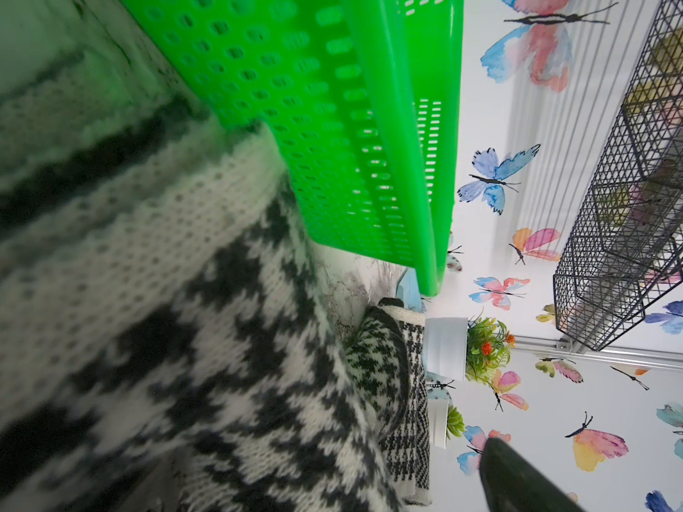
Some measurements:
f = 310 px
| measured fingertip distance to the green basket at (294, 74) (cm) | 10.8 |
